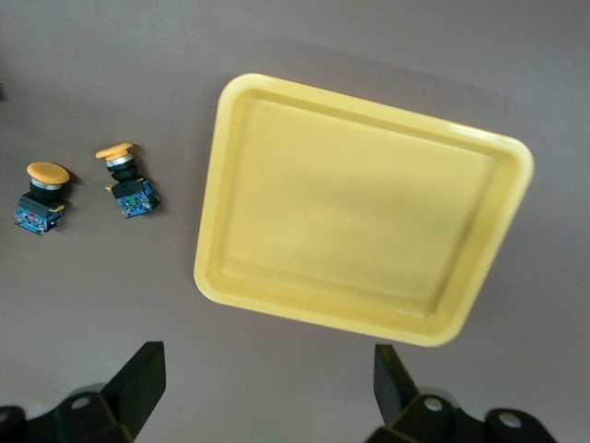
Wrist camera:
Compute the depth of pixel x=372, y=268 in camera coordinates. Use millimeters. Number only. 442
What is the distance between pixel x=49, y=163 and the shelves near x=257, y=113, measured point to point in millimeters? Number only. Not visible
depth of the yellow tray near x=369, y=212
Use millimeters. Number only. 417
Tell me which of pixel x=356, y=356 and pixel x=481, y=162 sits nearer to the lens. pixel x=481, y=162
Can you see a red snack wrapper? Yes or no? No
